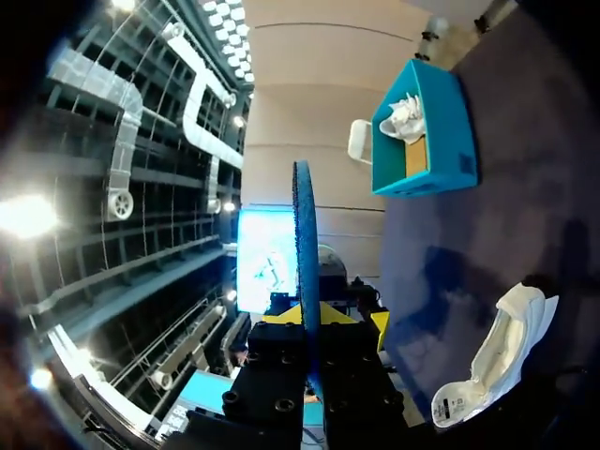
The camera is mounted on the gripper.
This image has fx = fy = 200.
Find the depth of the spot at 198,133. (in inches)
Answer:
That's 143.2 inches.
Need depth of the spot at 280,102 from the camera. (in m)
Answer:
Somewhere near 1.846 metres.
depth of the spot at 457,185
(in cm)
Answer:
I'd estimate 34.1 centimetres.
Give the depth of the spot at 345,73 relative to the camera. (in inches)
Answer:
65.1 inches from the camera.
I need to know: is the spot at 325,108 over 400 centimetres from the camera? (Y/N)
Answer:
N.
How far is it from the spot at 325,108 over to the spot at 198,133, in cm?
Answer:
About 346.5 centimetres.
